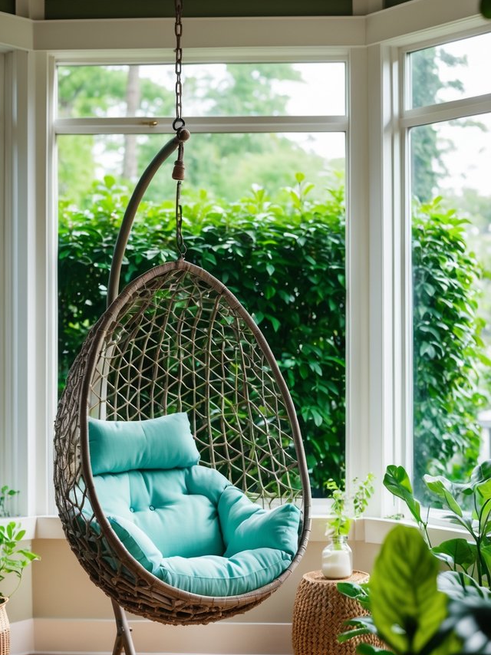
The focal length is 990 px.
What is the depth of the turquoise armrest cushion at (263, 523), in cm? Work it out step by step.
Opposite edges: (219, 521), (300, 521)
Real span ≈ 27.2 cm
Apparent span = 300 - 219 = 81 px
Depth = focal length · real span / apparent span = 990 · 27.2 / 81 = 332.4 cm
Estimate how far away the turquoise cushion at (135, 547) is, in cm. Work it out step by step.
Opposite edges: (109, 515), (156, 570)
Real span ≈ 21.2 cm
Apparent span = √((156 - 109)² + (570 - 515)²) = 72 px
Depth = focal length · real span / apparent span = 990 · 21.2 / 72 = 291.5 cm
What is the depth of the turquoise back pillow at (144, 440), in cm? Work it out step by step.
Opposite edges: (89, 448), (194, 440)
Real span ≈ 37.8 cm
Apparent span = √((194 - 89)² + (448 - 440)²) = 105 px
Depth = focal length · real span / apparent span = 990 · 37.8 / 105 = 356.4 cm
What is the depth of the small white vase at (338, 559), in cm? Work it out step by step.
Opposite edges: (342, 538), (342, 580)
Real span ≈ 15.8 cm
Apparent span = 580 - 538 = 42 px
Depth = focal length · real span / apparent span = 990 · 15.8 / 42 = 372.4 cm
